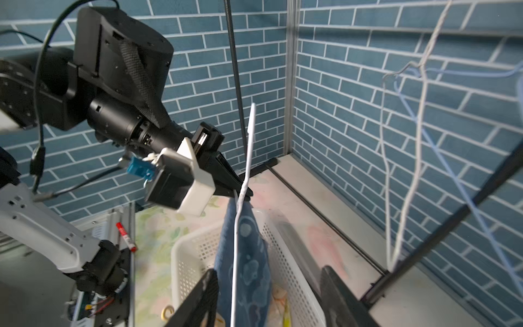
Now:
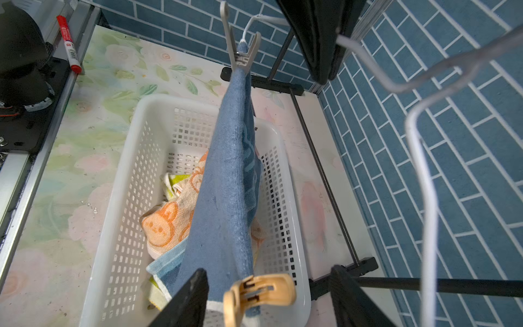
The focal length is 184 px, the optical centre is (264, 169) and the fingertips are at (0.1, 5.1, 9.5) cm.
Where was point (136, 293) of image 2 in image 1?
out of view
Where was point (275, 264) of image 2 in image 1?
[305, 318]
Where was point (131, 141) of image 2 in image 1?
[174, 279]
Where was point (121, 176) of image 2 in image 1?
[175, 305]
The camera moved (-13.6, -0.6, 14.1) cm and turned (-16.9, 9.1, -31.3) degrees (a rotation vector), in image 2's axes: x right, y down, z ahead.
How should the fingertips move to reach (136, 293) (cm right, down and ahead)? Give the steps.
Same point in image 1: out of view, so can't triangulate
Estimated depth ~ 25.5 cm
Right of the camera ~ -17.9 cm
Down from the camera ~ 16.1 cm
From the fingertips = (right, down, depth) - fingertips = (-17.9, 16.1, 25.5) - (0.1, 5.1, 9.5) = (-18.0, 11.0, 16.0) cm
Between the fingers? no
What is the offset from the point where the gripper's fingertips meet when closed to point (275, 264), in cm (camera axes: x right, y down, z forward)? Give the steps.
Same point in image 1: (305, 318)
Lens distortion: small, but non-square pixels can throw off triangulation
Estimated depth ~ 32.9 cm
Right of the camera ~ 2.0 cm
Down from the camera ~ 15.9 cm
From the fingertips = (right, down, depth) - fingertips = (2.0, 15.9, 32.9) - (0.1, 5.1, 9.5) = (1.9, 10.8, 23.4) cm
Between the fingers? no
